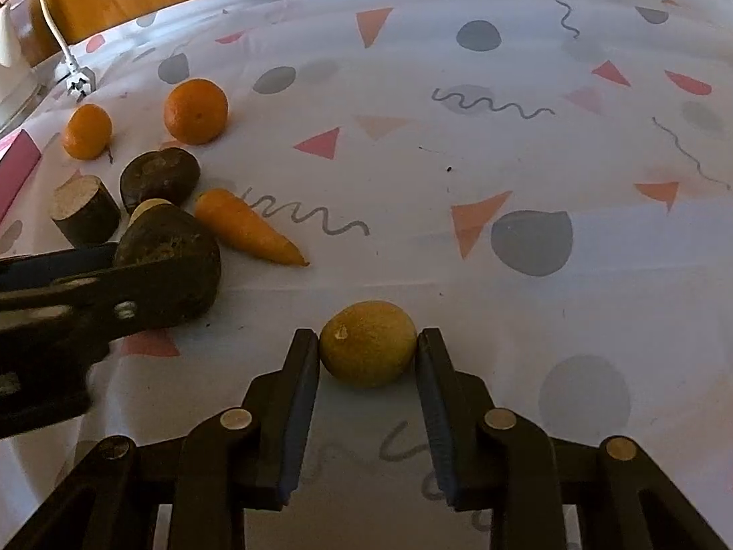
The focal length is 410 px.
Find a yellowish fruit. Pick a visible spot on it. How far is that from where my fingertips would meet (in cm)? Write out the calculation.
Where the fingertips would meet: pixel (369, 343), depth: about 12.9 cm
Yellowish fruit: pixel (369, 342), depth: about 11.0 cm
Forward = object depth - fingertip depth = 11.0 - 12.9 = -1.9 cm
Right of the fingertips: about 0.0 cm
Down from the fingertips: about -0.6 cm
Total distance = sqrt(forward^2 + right^2 + down^2) = sqrt((-1.9)^2 + 0.0^2 + (-0.6)^2) = 2.0 cm
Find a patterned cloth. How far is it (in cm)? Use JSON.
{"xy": [644, 218], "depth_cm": 13.2}
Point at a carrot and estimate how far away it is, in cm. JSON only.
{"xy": [235, 224], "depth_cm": 15.8}
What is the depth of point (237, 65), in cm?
27.5
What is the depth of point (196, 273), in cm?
12.3
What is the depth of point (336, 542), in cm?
8.7
